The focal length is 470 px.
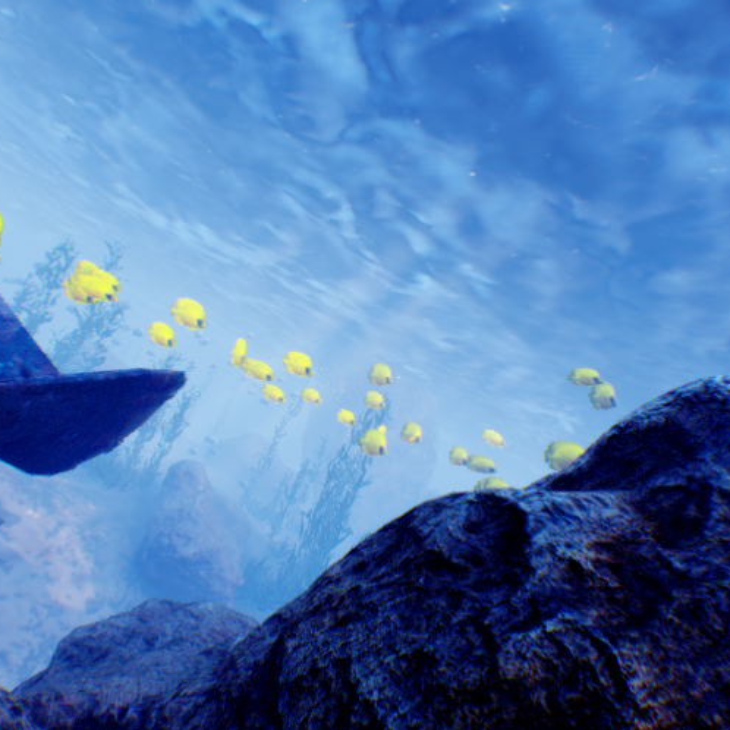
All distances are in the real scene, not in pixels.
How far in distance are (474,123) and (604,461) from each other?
11.3 metres

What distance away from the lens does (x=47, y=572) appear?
10755mm

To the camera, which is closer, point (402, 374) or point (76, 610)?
point (76, 610)

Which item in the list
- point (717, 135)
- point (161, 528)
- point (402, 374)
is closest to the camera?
point (717, 135)

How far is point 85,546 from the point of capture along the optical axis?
12441mm

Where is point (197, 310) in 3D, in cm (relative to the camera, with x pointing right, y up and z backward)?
(-338, 110, -915)

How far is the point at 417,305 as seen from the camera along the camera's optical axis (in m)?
23.1

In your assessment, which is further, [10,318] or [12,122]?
[12,122]

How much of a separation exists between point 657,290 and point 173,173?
63.9ft

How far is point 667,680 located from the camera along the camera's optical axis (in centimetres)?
122

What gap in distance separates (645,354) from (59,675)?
19.7 m

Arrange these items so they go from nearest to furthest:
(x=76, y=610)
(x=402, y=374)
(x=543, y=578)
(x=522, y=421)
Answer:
(x=543, y=578), (x=76, y=610), (x=522, y=421), (x=402, y=374)

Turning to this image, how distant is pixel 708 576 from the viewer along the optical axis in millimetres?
1407

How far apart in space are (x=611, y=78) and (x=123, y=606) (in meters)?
16.4

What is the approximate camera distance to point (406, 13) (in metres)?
9.48

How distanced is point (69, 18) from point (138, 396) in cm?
1543

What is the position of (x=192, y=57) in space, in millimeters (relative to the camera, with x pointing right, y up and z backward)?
(-4984, 8836, -13113)

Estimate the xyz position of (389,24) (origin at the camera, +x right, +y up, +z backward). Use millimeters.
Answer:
(471, 7115, -9832)

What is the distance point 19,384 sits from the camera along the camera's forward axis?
3.46m

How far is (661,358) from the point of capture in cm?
1810

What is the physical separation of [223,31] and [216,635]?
1356 centimetres

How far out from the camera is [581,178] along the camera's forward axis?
11672 millimetres

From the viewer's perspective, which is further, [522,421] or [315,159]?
[522,421]
